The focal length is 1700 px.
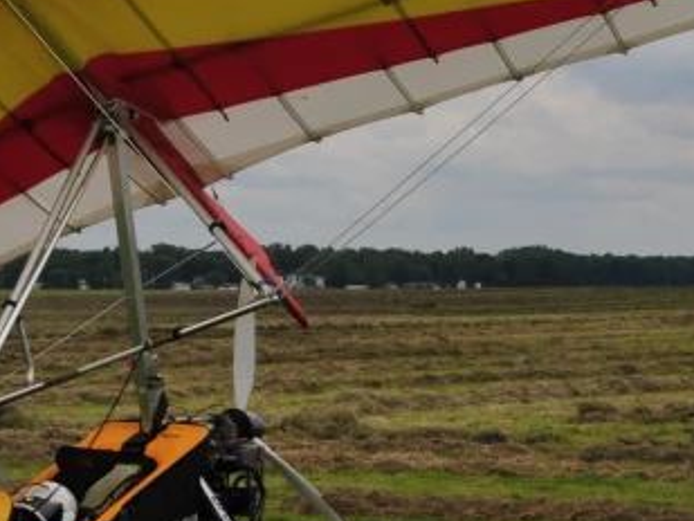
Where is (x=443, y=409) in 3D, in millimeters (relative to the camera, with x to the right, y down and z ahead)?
(1866, 2893, 32807)

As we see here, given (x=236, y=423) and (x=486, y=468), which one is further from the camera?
(x=486, y=468)

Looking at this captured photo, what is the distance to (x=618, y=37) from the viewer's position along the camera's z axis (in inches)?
417

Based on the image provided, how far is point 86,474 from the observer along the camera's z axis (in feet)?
33.9

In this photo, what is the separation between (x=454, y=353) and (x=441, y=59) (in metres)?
38.5

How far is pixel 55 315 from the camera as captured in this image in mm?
70292

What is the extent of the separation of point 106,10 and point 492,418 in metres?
21.9

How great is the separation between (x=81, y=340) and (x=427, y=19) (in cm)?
4107

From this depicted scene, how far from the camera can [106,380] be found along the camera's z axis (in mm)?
42462

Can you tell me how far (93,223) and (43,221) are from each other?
450 mm

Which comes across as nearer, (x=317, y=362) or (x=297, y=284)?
(x=297, y=284)

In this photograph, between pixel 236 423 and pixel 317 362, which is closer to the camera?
pixel 236 423

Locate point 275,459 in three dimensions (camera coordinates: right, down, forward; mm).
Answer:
(-454, 1255, 10655)

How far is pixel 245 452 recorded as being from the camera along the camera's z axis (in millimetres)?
10682

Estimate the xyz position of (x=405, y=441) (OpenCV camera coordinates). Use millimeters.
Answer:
(905, 2807, 26271)

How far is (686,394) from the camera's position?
35.1 m

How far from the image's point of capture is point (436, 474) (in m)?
22.7

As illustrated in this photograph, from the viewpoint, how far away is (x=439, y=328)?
6510 cm

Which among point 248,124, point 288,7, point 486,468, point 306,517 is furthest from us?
point 486,468

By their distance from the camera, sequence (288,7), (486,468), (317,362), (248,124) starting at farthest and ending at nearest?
(317,362), (486,468), (248,124), (288,7)

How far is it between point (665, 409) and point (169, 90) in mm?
21378

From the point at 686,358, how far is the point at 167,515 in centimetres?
3737

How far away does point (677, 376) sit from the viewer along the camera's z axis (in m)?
39.5
